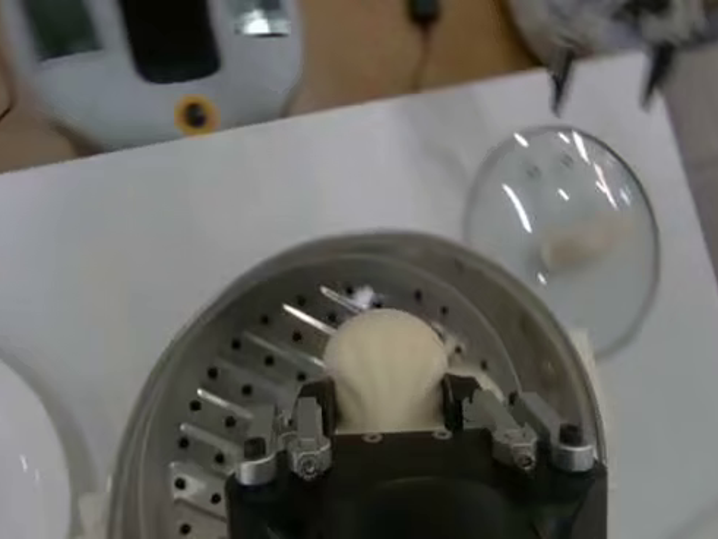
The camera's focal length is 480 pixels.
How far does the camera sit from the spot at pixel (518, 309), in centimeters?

Roughly 32.5 centimeters.

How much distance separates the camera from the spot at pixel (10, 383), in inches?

About 15.4 inches.

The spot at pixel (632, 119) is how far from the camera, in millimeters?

627 millimeters.

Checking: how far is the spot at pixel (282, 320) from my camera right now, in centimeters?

Its depth is about 32.8 centimeters.

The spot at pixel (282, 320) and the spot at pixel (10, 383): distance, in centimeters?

Looks like 24.7 centimeters.

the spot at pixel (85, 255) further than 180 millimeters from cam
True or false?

True.

